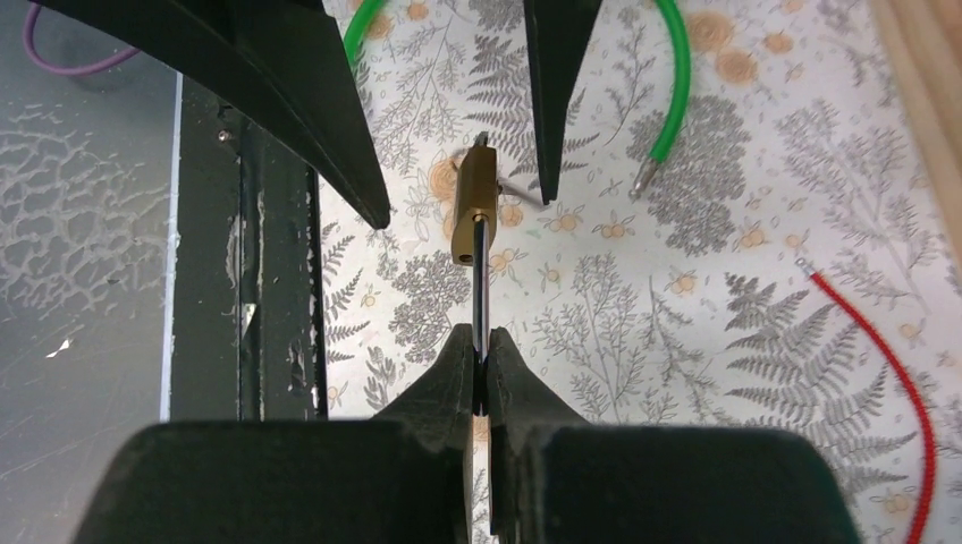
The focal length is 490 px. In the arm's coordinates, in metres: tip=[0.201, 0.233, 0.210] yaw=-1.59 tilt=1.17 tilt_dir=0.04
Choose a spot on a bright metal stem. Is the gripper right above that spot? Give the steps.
Bright metal stem: at (482, 325)
Where the gripper would land: (527, 387)
Offset right in the picture ≈ 0.002 m
Offset up in the picture ≈ 0.000 m
Picture right, in the arm's axes = (cos(yaw), sin(yaw)) = (cos(-1.59), sin(-1.59)) = (-0.019, -1.000)
Picture up, in the arm's axes = (-sin(yaw), cos(yaw)) = (1.000, -0.019)
Move = offset right × picture right + offset up × picture up = 0.002 × (-0.019, -1.000) + 0.000 × (1.000, -0.019) = (0.000, -0.002) m
Goal = tip + move = (0.201, 0.233) + (0.000, -0.002) = (0.201, 0.231) m
Length of the move = √(0.000² + (-0.002)²) = 0.002 m
Lined up (within 0.02 m)? 0.002 < 0.02, so yes
